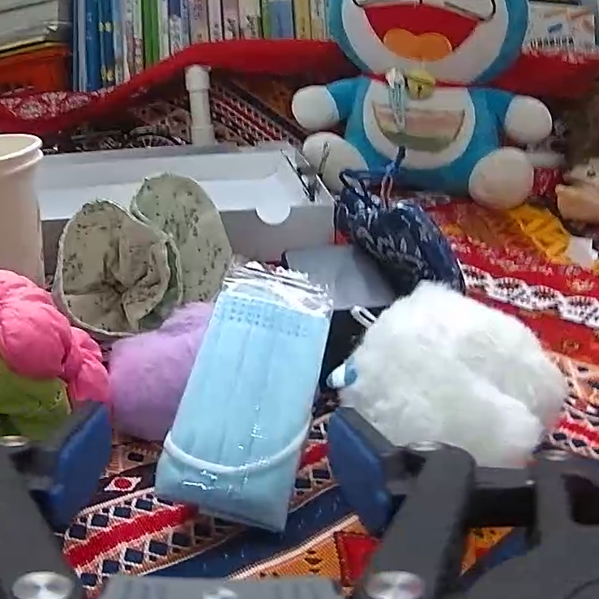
1. Suppose you skip the bagged blue face mask located at (250, 402) except when it is farther from the camera than the blue cat plush located at (428, 53). Do you skip the bagged blue face mask located at (250, 402)? Format: JSON
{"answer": "yes"}
2. When swapping the bagged blue face mask located at (250, 402) and the blue cat plush located at (428, 53), which object travels toward the left of the frame: the blue cat plush located at (428, 53) or the bagged blue face mask located at (250, 402)? Format: JSON
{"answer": "the blue cat plush"}
3. In a depth map where nearer surfaces are rendered brighter, which of the white fluffy ball located at (452, 374) or the floral scrunchie located at (132, 260) would appear brighter? Format: JSON
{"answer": "the white fluffy ball"}
4. If tape were laid horizontally from the left edge of the picture, which would it reach using less tape, the floral scrunchie located at (132, 260) or the white fluffy ball located at (452, 374)? Format: JSON
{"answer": "the floral scrunchie"}
5. If y increases upward from the bottom of the image, is the y of the white fluffy ball located at (452, 374) minus the y of the blue cat plush located at (428, 53) negative or positive? Format: JSON
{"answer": "negative"}
6. Imagine a barrier running down the right edge of the frame. Which would be nearer to it sideways, the white fluffy ball located at (452, 374) or the floral scrunchie located at (132, 260)? Format: JSON
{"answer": "the white fluffy ball"}
